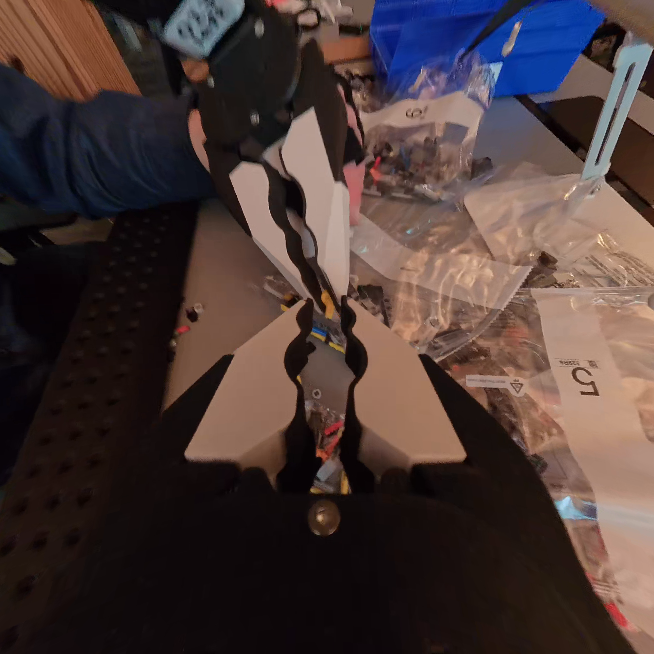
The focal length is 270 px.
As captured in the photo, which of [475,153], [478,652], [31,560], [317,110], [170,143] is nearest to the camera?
[478,652]

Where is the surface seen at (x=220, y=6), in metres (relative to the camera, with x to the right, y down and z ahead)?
(-0.052, -0.158, 0.136)

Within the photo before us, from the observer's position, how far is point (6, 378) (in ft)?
0.946

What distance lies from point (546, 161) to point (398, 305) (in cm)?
32.6

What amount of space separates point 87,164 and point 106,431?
28.4cm

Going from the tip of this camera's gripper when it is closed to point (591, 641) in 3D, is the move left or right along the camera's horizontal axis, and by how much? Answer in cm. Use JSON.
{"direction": "right", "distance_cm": 3.6}

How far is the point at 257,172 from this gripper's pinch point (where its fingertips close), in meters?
0.086

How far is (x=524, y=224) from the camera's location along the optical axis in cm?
30.1

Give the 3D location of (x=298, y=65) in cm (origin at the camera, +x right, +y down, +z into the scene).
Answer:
(-1.4, -13.3, 13.9)

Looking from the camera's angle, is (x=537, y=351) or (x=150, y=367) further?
(x=150, y=367)

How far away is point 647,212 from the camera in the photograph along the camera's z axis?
302 millimetres

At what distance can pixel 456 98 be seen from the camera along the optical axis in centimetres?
31.7

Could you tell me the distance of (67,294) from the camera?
39.3cm

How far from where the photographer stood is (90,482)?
186 mm

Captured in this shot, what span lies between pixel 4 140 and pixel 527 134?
0.615 metres

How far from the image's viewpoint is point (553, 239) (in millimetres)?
276

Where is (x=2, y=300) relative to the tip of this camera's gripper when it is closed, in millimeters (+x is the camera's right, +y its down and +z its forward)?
(-357, -15, 149)

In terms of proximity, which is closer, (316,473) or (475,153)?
(316,473)

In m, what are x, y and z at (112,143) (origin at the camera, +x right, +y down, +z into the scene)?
(-0.227, -0.194, 0.290)

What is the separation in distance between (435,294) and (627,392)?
14.0 centimetres

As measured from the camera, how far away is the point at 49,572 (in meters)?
0.163

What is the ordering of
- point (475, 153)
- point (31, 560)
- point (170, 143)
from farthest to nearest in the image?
point (475, 153)
point (170, 143)
point (31, 560)

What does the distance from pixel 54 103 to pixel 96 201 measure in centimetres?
9.3

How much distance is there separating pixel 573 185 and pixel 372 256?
262 mm

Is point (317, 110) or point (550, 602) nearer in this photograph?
point (550, 602)

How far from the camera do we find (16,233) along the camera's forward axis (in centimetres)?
51.6

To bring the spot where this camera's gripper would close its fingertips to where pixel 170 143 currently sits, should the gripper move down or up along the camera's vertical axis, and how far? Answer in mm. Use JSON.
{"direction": "up", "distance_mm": 182}
